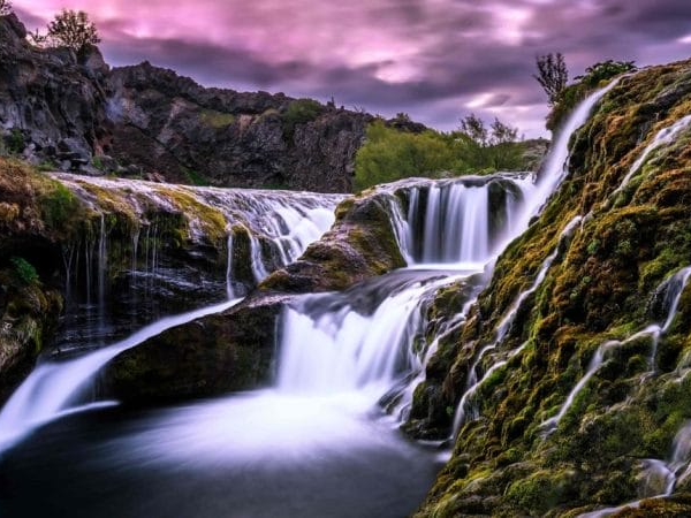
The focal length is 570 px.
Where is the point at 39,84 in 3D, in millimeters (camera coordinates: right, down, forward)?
(-21080, -12072, 40613)

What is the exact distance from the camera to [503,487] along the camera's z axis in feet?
12.6

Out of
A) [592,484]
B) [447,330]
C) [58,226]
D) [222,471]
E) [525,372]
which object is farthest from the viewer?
[58,226]

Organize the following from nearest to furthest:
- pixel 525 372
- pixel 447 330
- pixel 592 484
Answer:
pixel 592 484 → pixel 525 372 → pixel 447 330

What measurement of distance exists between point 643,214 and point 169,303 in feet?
34.6

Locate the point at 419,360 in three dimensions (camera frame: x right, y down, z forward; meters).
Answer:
(1.21, 1.66, 9.15)

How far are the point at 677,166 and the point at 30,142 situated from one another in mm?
37998

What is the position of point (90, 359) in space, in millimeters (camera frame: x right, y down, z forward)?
(-4907, 1946, 11273)

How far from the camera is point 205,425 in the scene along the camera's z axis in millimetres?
9048

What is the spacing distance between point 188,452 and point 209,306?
19.4 feet

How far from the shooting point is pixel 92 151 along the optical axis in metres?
45.0

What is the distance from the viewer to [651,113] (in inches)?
255

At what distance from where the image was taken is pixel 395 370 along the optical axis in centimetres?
989

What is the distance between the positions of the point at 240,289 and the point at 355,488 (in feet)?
28.5

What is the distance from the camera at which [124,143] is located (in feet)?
232

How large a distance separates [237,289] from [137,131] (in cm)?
6805

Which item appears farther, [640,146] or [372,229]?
[372,229]

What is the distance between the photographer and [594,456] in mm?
3492

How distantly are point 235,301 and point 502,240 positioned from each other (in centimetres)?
906

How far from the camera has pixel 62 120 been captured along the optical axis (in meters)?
42.8

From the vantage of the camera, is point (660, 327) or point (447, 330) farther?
point (447, 330)

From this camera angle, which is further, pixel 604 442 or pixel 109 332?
pixel 109 332

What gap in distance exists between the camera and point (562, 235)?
19.9ft
